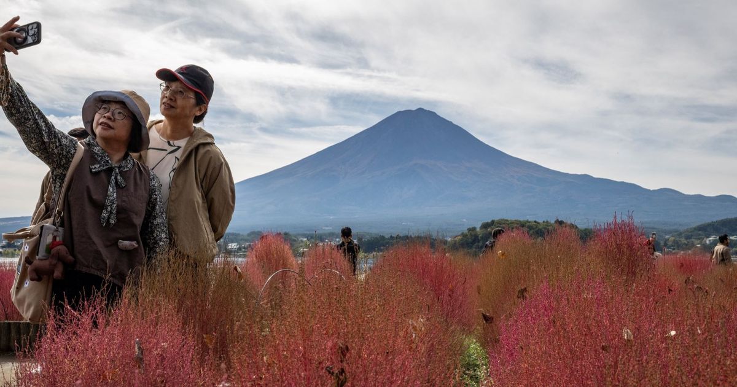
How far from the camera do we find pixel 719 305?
12.9 ft

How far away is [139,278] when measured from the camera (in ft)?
10.3

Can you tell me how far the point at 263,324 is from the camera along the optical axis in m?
3.32

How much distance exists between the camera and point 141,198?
10.1ft

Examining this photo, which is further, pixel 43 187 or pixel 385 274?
pixel 385 274

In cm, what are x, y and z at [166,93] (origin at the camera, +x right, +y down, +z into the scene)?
(-122, -61, 367)

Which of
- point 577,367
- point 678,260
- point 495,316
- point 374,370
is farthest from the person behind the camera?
point 678,260

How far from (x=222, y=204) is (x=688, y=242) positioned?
51717mm

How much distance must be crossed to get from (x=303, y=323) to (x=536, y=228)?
1915 centimetres

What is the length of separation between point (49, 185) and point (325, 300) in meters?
1.54

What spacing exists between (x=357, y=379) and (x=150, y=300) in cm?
133

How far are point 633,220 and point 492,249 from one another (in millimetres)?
3771

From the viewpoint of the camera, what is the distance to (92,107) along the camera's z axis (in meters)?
3.19

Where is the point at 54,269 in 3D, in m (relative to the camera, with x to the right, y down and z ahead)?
(-1.44, 0.35, 2.79)

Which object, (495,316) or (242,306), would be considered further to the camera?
(495,316)

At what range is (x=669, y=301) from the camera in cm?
432

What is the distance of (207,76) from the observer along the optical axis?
3.82 metres

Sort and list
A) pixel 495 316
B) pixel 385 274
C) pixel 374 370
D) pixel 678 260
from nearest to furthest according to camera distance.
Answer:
pixel 374 370, pixel 385 274, pixel 495 316, pixel 678 260

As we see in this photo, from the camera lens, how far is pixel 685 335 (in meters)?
2.86

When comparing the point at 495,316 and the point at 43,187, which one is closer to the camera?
the point at 43,187

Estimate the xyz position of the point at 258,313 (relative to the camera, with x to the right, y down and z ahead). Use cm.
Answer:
(-62, 68, 345)

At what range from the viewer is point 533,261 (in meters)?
6.51

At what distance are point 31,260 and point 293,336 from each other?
1.35 meters
